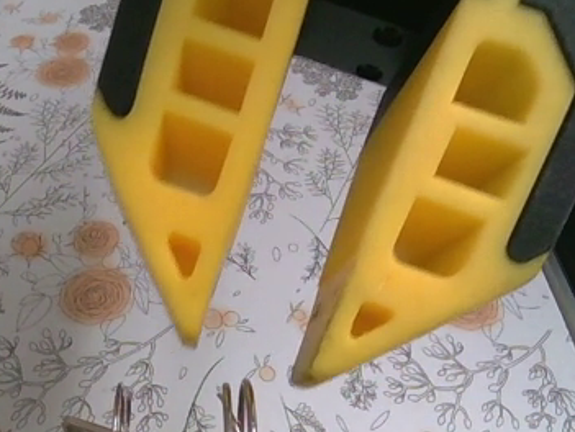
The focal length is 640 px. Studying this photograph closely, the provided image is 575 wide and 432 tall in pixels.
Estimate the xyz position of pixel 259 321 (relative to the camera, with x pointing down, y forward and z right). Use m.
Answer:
(0.056, 0.338, -0.015)

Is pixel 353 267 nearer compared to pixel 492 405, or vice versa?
pixel 353 267

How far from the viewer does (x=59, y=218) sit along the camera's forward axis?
1.227 ft

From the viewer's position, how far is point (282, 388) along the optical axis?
31.2cm

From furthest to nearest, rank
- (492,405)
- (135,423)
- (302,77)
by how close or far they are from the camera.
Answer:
(302,77) → (492,405) → (135,423)

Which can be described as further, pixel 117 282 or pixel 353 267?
pixel 117 282

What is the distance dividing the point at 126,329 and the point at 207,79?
0.251 metres

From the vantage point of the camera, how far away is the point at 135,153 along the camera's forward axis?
9.2cm

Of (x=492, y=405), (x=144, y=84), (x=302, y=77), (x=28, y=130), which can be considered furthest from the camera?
(x=302, y=77)

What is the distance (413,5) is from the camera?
0.128 metres

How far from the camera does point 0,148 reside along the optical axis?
16.23 inches

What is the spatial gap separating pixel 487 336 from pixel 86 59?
13.92 inches

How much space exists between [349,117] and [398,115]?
365mm

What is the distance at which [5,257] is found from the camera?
13.76 inches

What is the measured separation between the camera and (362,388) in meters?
0.317

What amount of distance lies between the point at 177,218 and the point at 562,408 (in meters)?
0.290

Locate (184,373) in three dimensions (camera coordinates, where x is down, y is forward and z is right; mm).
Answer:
(79, 311, -52)

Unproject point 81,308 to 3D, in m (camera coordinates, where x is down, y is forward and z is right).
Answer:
(0.050, 0.331, -0.111)

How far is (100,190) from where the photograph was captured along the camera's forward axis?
0.394 metres

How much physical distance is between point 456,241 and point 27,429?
251 mm

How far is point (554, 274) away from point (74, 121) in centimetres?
32.3

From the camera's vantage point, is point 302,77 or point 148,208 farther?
point 302,77

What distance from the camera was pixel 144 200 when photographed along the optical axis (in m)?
0.092
